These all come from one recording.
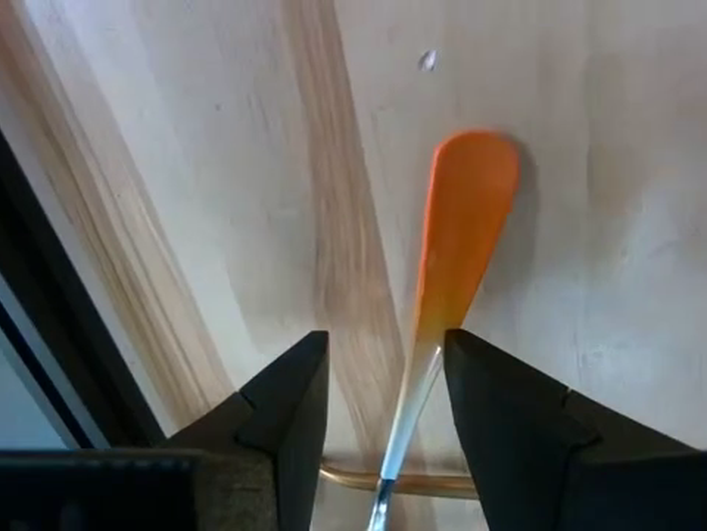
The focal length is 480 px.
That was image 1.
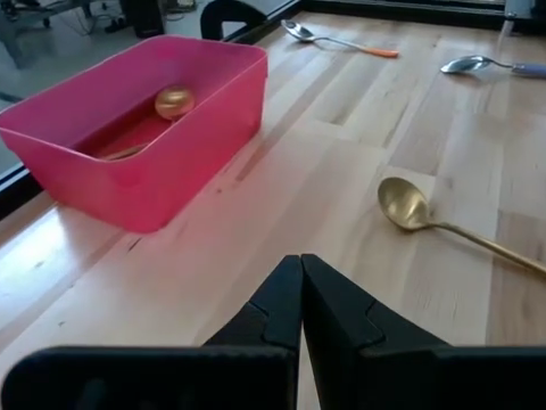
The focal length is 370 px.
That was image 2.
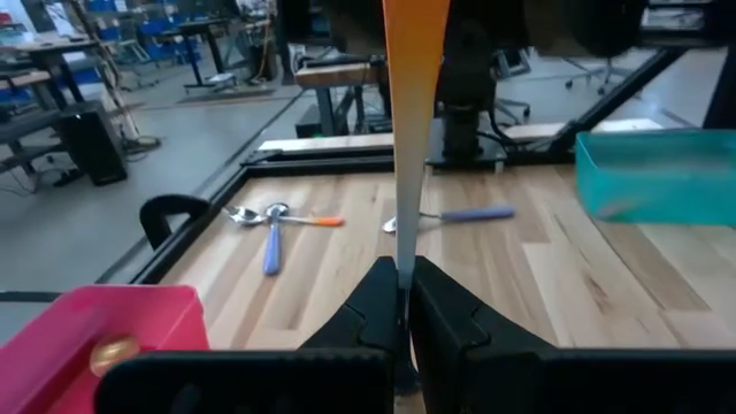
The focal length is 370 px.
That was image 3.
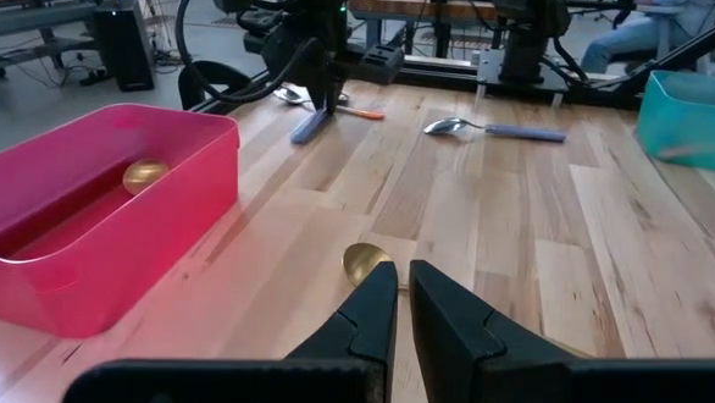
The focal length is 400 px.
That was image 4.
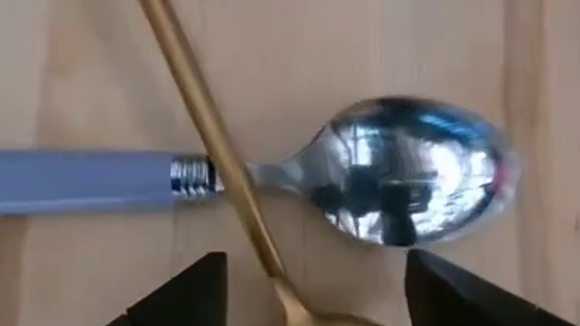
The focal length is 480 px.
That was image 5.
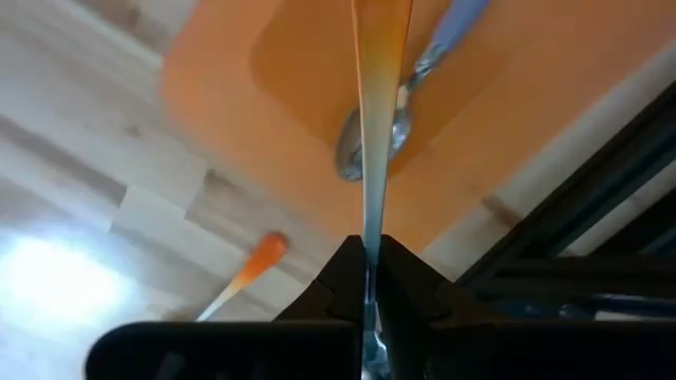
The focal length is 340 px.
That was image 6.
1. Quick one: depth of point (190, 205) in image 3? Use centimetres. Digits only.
50.3
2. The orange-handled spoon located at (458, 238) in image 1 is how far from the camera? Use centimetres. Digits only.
9.4
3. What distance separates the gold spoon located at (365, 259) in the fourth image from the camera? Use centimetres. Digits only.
26.1
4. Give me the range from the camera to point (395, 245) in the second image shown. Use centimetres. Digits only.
23.3
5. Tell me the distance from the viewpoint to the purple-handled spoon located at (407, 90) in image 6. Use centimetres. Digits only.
17.8
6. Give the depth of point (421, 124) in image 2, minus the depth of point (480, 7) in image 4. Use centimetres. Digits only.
-109.5
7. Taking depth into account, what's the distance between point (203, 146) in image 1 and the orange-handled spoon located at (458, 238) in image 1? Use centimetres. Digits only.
5.7
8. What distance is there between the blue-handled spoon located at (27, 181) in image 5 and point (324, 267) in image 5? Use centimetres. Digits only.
7.6
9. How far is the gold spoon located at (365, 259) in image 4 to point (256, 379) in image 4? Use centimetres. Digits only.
22.8
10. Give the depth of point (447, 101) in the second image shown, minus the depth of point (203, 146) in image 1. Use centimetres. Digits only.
26.8
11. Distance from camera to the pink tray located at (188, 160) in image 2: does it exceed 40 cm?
no
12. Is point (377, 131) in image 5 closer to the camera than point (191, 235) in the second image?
yes
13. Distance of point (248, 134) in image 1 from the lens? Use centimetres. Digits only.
9.8
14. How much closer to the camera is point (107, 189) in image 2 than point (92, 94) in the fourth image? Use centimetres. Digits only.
280.7
